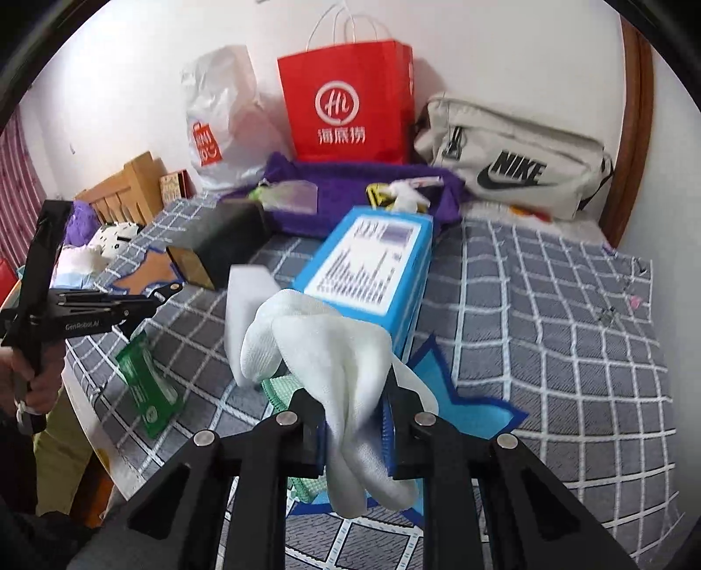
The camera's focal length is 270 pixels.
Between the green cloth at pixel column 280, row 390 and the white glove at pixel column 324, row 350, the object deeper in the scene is the green cloth.
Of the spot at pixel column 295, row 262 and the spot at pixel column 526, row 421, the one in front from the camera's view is the spot at pixel column 526, row 421.
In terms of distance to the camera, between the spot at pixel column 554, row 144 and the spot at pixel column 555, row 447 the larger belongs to the spot at pixel column 554, row 144.
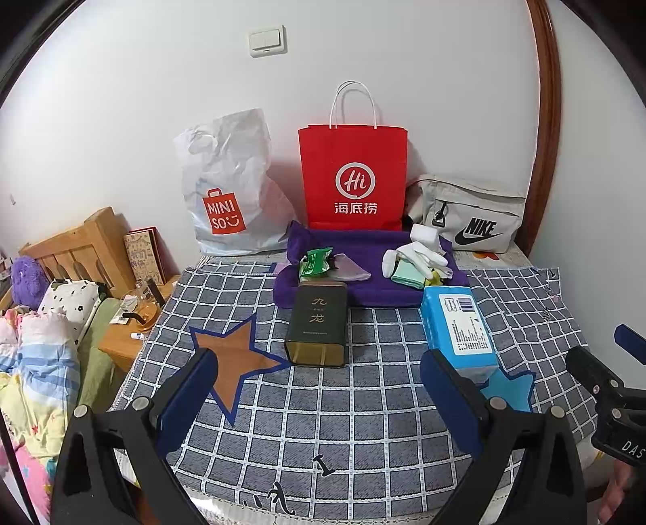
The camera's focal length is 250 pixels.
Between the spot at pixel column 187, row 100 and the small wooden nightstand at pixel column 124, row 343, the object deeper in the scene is the small wooden nightstand at pixel column 124, row 343.
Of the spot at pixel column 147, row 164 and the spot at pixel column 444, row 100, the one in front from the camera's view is the spot at pixel column 444, row 100.
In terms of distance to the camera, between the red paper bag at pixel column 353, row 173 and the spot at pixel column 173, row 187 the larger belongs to the spot at pixel column 173, row 187.
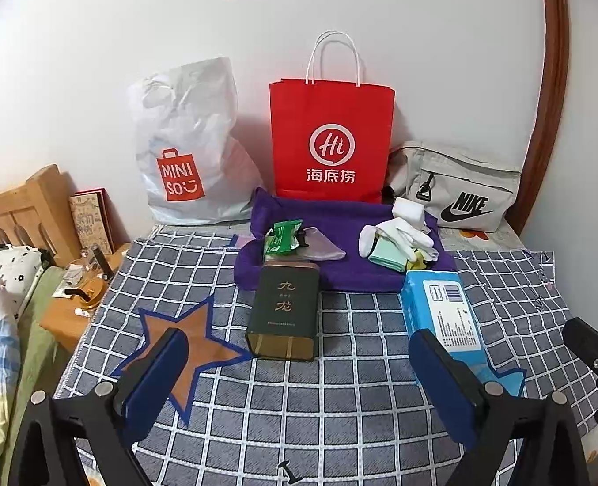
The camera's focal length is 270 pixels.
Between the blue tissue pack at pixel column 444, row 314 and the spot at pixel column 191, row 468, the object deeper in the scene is the blue tissue pack at pixel column 444, row 314.
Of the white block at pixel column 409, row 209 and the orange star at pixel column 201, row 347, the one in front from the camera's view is the orange star.
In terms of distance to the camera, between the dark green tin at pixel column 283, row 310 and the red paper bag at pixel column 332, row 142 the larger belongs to the red paper bag.
